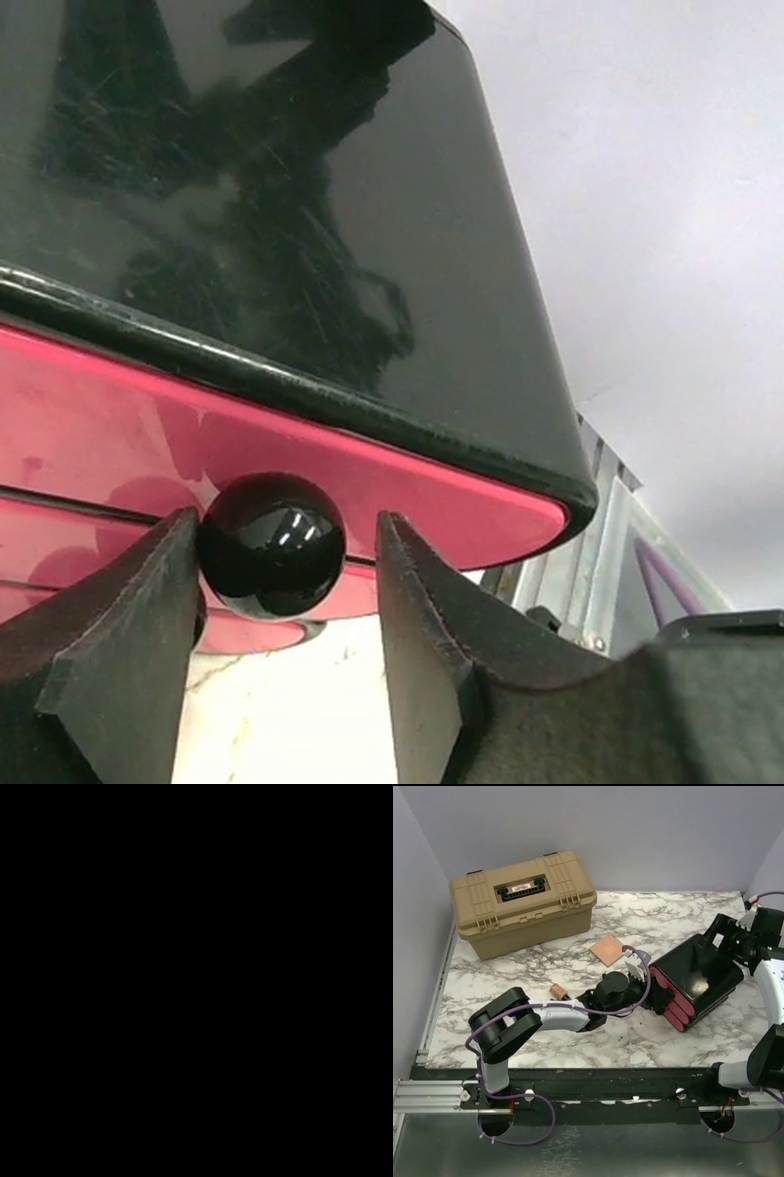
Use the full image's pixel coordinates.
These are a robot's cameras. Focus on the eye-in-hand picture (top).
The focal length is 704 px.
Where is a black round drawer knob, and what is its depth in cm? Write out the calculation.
Pixel: (273, 543)
Endpoints: (270, 474), (270, 617)
Size in pixels = 617 − 474 = 143 px
True size ≈ 2.8 cm
Depth = focal length × true size / size in pixels = 704 × 2.8 / 143 = 13.8 cm
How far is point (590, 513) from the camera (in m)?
0.179
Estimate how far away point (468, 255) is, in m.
0.184
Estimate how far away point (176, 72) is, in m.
0.139
